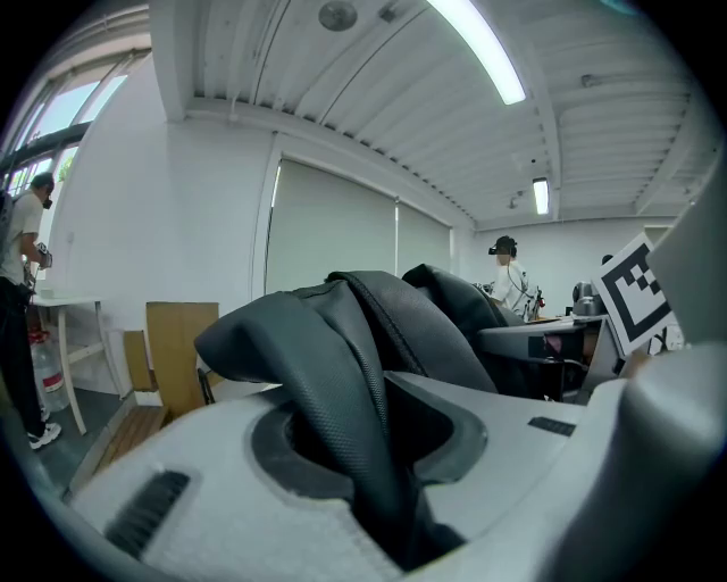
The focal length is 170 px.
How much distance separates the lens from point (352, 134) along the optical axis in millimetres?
1576

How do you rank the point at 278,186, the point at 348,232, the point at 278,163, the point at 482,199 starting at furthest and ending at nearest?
the point at 482,199, the point at 348,232, the point at 278,186, the point at 278,163

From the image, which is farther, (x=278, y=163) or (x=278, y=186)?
(x=278, y=186)

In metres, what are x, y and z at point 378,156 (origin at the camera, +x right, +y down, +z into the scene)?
(0.210, -1.748, 1.886)

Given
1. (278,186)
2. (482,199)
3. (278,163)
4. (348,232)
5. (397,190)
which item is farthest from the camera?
(482,199)

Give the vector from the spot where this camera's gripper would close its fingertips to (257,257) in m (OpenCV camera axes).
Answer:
(-0.892, -0.334, 1.185)

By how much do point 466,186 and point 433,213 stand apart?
0.73 metres

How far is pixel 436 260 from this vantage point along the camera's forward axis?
10.215ft

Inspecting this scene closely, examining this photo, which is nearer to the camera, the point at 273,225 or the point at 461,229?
the point at 273,225

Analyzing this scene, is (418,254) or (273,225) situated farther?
(418,254)

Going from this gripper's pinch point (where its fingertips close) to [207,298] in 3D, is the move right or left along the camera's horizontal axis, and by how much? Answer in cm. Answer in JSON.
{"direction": "left", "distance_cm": 124.0}

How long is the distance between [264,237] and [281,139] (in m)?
1.07

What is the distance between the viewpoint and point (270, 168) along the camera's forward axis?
1289mm

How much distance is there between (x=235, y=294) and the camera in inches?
48.13

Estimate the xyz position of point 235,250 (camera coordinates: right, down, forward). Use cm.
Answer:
(-104.5, -33.1, 120.6)

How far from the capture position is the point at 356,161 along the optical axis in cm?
182.0

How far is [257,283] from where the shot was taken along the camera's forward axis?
1304mm

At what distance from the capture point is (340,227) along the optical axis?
1.94 meters

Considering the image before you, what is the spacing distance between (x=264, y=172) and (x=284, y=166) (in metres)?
0.35

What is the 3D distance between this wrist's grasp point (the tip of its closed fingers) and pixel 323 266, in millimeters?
1825

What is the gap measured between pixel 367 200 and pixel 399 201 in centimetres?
63.2

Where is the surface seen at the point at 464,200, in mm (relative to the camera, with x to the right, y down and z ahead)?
(1952, -1740, 2800)

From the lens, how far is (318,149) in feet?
5.08

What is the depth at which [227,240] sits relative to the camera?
1159 millimetres

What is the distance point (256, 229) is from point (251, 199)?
10.91 inches

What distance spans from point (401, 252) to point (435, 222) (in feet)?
4.13
